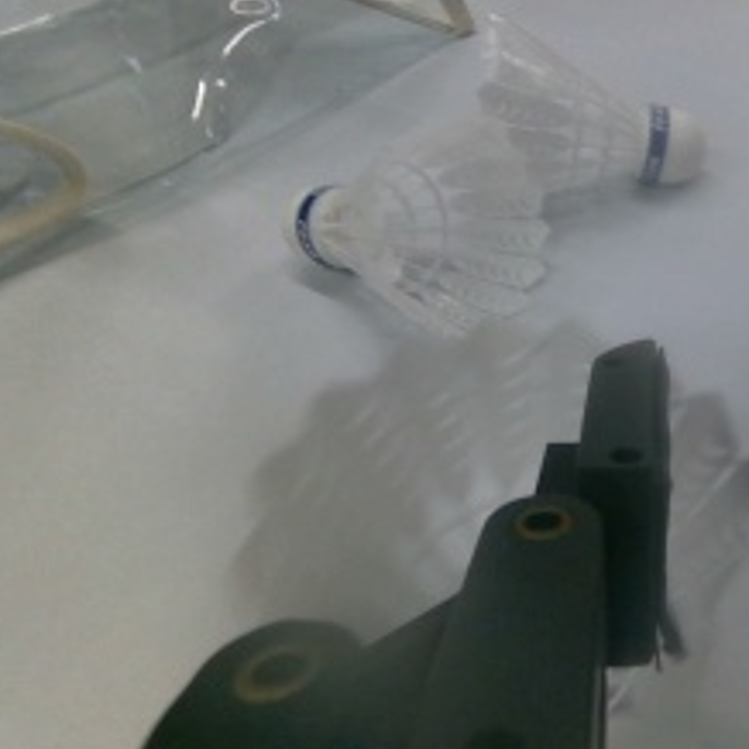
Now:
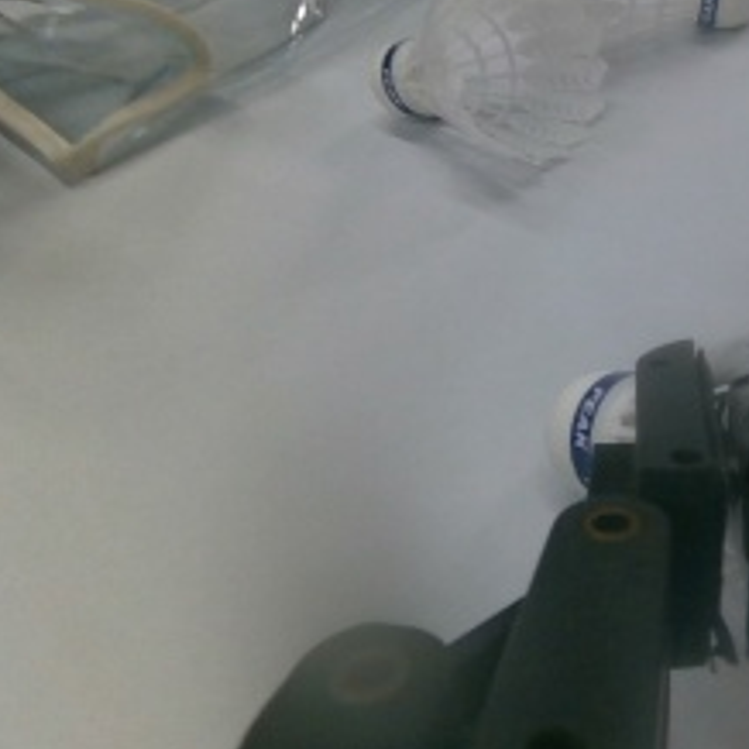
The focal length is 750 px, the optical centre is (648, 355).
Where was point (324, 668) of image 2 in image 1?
on the gripper
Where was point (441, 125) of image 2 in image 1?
[361, 281]
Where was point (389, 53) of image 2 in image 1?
[307, 202]
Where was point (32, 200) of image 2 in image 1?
out of view
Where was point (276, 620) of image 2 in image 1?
out of view
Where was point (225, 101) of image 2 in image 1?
[101, 223]
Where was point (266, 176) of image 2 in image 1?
[149, 328]
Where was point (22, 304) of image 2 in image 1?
out of view
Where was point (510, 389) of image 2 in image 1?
hidden
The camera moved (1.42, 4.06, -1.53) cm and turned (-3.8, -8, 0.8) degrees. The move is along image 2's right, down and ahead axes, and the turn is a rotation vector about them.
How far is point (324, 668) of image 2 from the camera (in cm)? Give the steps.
Match in image 1: it moves with the camera, so can't triangulate
Depth by eye: about 5.5 cm
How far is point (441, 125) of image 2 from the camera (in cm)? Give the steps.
Match in image 1: (361, 281)
Lens distortion: small
With the camera's turn undone = (361, 281) rotated by (3.8, 8, -0.8) degrees = (473, 238)
Shift in y = 238 - 125 = 113 px
Pixels from centre = 238 - 355 = -117 px
Depth = (focal length * move down - pixels from centre * move ahead) / shift = (750 * 4.06 - (-117) * (-1.53)) / 113 = (3045 - 179.01) / 113 = 2865.99 / 113 = 25.4 cm
